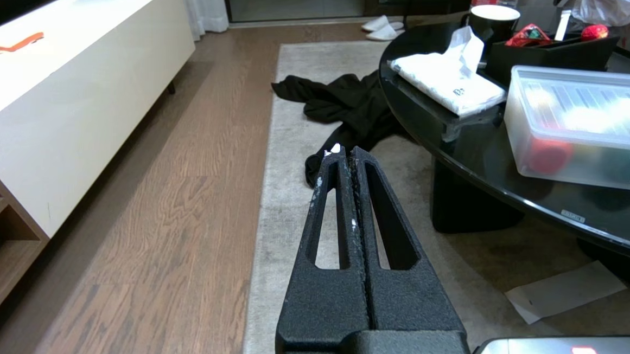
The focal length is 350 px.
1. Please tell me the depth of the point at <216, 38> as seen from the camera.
The depth is 2.046 m.
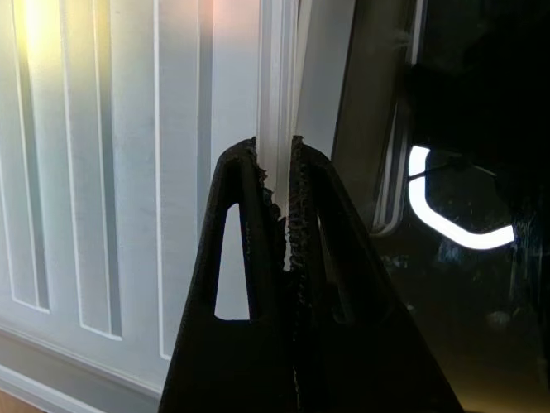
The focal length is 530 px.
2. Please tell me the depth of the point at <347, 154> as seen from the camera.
The depth is 0.212 m.
